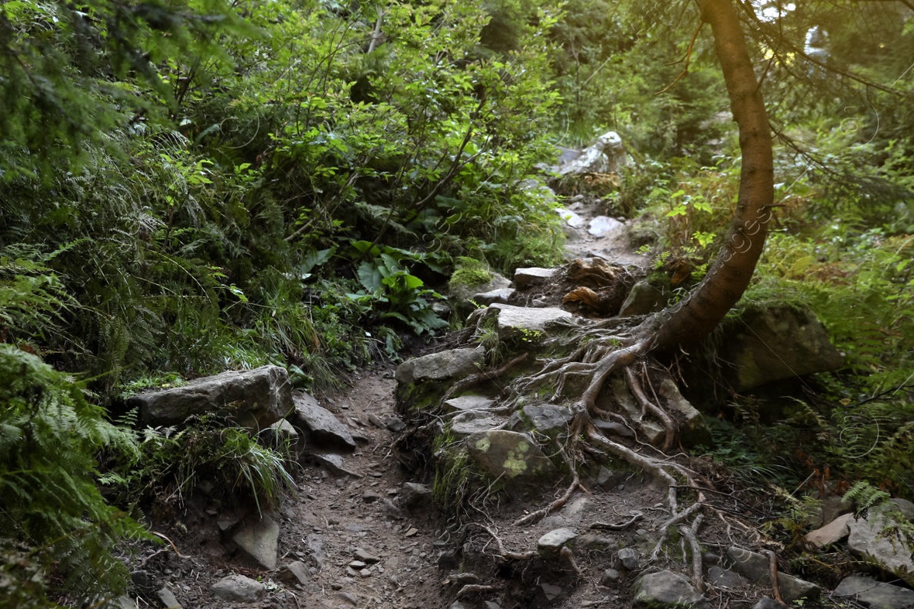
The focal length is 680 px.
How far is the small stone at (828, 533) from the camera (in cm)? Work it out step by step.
Edges: (805, 540), (853, 515)
Actual span: about 31.1 cm
Span in pixels = sqrt((853 - 805)^2 + (540 - 515)^2) = 54 px
Depth = focal length * actual span / span in pixels = 680 * 31.1 / 54 = 391.6 cm
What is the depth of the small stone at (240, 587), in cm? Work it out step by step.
Edges: (209, 588), (265, 588)
Actual span: about 32.4 cm
Span in pixels = 265 - 209 = 56 px
Depth = focal length * actual span / span in pixels = 680 * 32.4 / 56 = 393.4 cm
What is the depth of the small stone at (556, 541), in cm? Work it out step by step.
Edges: (541, 555), (569, 527)
Actual span: about 24.1 cm
Span in pixels = sqrt((569 - 541)^2 + (555 - 527)^2) = 40 px
Depth = focal length * actual span / span in pixels = 680 * 24.1 / 40 = 409.7 cm
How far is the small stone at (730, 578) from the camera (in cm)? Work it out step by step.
Edges: (706, 572), (748, 585)
Actual span: about 23.9 cm
Span in pixels = sqrt((748 - 706)^2 + (585 - 572)^2) = 44 px
Depth = focal length * actual span / span in pixels = 680 * 23.9 / 44 = 369.4 cm
